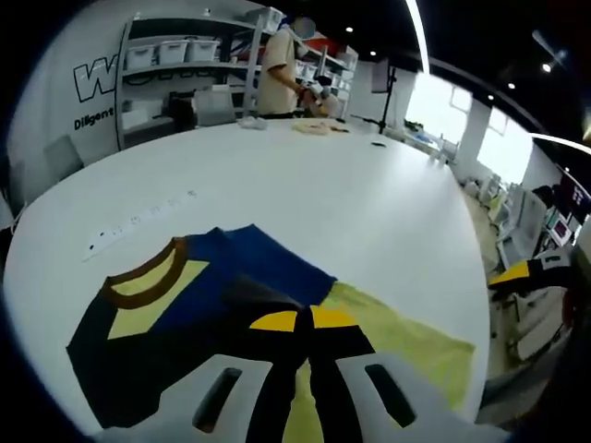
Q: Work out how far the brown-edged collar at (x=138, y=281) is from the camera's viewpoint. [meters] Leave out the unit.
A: 0.170
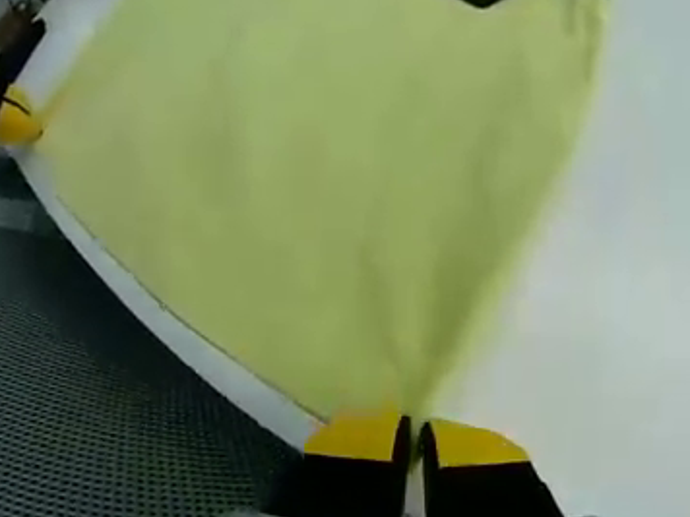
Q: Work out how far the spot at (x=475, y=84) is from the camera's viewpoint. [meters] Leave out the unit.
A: 0.153
